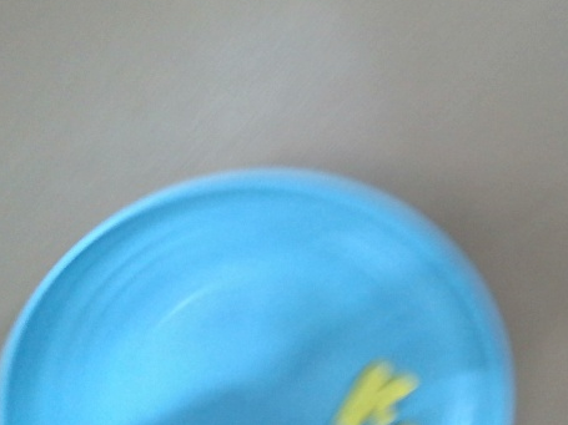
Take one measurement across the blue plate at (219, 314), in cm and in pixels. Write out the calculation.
True size: about 20.9 cm
Edges: (0, 362), (505, 338)
Apparent size = sqrt((505 - 0)^2 + (362 - 338)^2) = 506 px
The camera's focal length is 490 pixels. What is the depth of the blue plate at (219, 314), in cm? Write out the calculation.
Depth = focal length * true size / apparent size = 490 * 20.9 / 506 = 20.2 cm
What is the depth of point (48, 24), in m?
0.179
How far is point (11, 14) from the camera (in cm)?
17.7
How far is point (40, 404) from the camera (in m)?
0.187
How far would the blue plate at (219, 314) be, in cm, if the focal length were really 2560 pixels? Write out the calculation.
Depth = focal length * true size / apparent size = 2560 * 20.9 / 506 = 105.7 cm
